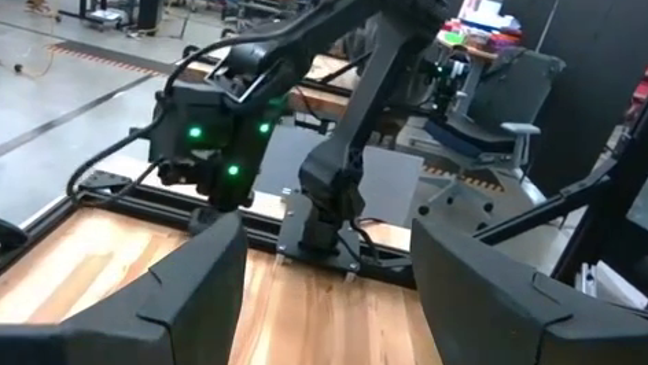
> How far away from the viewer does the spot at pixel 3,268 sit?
0.493 m
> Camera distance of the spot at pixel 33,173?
2.245 m
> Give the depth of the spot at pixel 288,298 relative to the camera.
0.593 m
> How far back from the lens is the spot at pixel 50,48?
4.149 m
